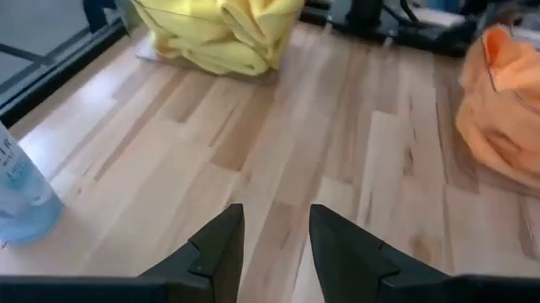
### State the gripper-frame displacement from the fingertips to the towel located at [501, 113].
Right 0.254 metres; up 0.003 metres; forward 0.219 metres

